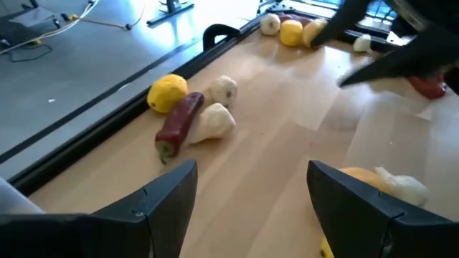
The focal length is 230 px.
Would the gripper have to move left or right to meet the whitish garlic bulb located at [216, 126]?
From the hand's current position, the whitish garlic bulb located at [216, 126] is to the left.
Quick one: lateral offset from the jaws to the yellow lemon located at [168, 92], in meters?
Relative to the jaws, the side-to-side position of the yellow lemon located at [168, 92] is 0.103 m left.
Approach-axis distance from fingertips to the yellow lemon located at [168, 92], please. [meters]
Along the tool axis, the yellow lemon located at [168, 92] sits beyond the tool tip by 0.240 m.
How far is the whitish garlic bulb located at [216, 126] in front of your fingers, counting only the direction they point, in meters?
The gripper's remaining advance to be level with the whitish garlic bulb located at [216, 126] is 0.191 m.
